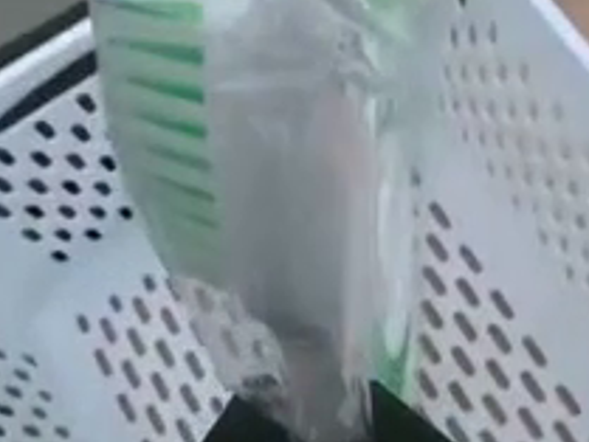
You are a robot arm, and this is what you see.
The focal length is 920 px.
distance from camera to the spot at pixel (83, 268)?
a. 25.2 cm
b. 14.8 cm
a
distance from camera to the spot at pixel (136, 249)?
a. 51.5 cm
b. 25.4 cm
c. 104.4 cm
b
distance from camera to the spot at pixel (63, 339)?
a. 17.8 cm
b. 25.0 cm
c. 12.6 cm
b
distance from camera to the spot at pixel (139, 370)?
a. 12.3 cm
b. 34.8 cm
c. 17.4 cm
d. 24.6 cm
d
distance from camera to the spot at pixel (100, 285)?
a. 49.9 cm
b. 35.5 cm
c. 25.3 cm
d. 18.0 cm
c
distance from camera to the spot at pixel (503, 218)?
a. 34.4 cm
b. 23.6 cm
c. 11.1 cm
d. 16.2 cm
b
